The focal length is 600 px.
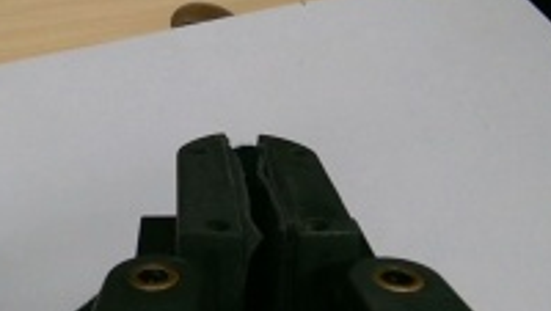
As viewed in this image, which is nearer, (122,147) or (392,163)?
(122,147)

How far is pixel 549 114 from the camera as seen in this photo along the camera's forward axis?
0.409 m

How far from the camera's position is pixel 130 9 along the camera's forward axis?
14.75 inches

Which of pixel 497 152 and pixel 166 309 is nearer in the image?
pixel 166 309

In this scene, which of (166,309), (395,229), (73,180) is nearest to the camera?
(166,309)

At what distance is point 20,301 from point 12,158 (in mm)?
70

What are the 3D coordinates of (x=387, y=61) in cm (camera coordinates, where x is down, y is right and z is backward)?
(-5.8, 6.7, -38.5)

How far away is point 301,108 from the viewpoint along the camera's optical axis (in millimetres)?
340

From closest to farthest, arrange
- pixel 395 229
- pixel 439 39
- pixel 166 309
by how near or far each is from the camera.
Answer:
pixel 166 309
pixel 395 229
pixel 439 39

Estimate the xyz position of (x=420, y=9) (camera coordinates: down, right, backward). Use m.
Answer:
(-0.100, 0.097, -0.430)

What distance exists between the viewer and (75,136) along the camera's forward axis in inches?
11.10

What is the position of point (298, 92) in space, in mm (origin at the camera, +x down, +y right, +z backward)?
(-36, 12, -346)

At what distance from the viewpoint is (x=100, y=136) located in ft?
0.940

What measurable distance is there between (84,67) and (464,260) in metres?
0.220

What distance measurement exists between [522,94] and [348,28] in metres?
0.122

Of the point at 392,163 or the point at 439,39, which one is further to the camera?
the point at 439,39

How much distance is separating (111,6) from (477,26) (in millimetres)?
253

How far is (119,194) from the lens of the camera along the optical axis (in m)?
0.271

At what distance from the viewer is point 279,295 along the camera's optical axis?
8.7cm

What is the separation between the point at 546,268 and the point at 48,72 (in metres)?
0.279

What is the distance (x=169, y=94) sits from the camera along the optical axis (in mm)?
315

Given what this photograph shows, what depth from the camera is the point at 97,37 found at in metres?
0.352

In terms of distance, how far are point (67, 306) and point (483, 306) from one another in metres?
0.198
